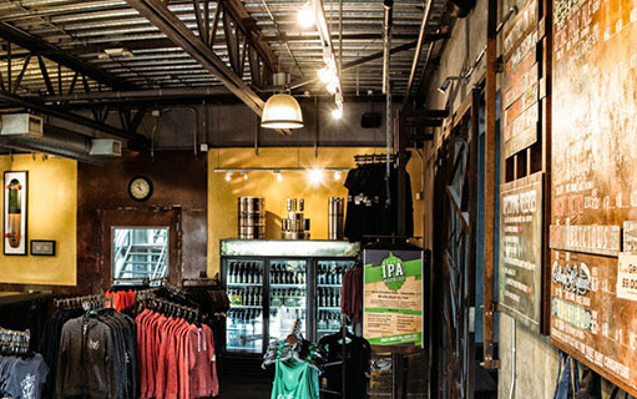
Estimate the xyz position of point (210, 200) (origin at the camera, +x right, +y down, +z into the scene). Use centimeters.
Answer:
(-166, 2, 966)

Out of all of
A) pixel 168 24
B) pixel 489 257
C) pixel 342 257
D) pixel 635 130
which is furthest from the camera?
pixel 342 257

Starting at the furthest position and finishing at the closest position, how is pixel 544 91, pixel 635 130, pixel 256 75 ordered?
pixel 256 75 → pixel 544 91 → pixel 635 130

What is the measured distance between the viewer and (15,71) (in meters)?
8.73

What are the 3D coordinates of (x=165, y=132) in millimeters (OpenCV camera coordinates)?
(-2373, -1026, 9906)

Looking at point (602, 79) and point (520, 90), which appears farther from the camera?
point (520, 90)

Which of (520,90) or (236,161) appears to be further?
(236,161)

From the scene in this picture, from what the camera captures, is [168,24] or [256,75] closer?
[168,24]

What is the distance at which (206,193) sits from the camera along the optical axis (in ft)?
31.8

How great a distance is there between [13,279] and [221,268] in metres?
4.18

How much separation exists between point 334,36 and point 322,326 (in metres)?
4.09

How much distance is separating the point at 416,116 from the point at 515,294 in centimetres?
286

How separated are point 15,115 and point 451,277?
5.71 metres

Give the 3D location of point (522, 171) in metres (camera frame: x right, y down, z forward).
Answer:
(0.85, -0.12, 2.44)

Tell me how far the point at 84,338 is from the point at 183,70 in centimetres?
401

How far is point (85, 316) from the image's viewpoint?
5.79m

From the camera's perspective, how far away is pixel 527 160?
2.36 metres

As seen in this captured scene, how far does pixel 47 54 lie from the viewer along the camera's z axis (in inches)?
293

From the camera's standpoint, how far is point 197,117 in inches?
383

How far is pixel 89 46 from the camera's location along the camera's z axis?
7157mm

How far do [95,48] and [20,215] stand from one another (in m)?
4.73

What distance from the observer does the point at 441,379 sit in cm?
541

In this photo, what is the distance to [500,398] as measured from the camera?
296 centimetres
